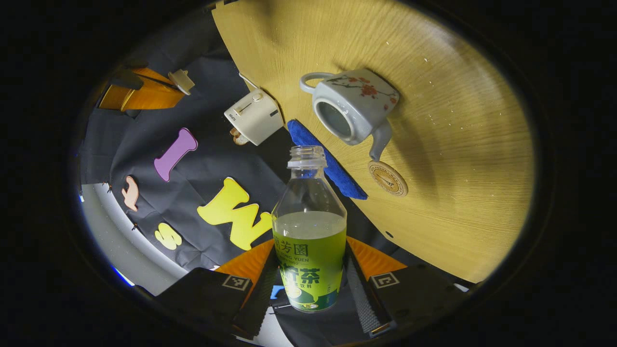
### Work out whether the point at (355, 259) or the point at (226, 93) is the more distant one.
Of the point at (355, 259) and the point at (226, 93), the more distant from the viewpoint is the point at (226, 93).

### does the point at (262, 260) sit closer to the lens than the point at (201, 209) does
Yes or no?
yes

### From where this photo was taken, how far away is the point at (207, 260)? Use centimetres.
The distance between the lens and the point at (207, 260) is 58.0 cm.

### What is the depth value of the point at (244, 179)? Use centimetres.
The point at (244, 179) appears at a camera distance of 55.5 cm.

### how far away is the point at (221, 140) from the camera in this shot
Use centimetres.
The distance between the lens and the point at (221, 140) is 52.3 cm.

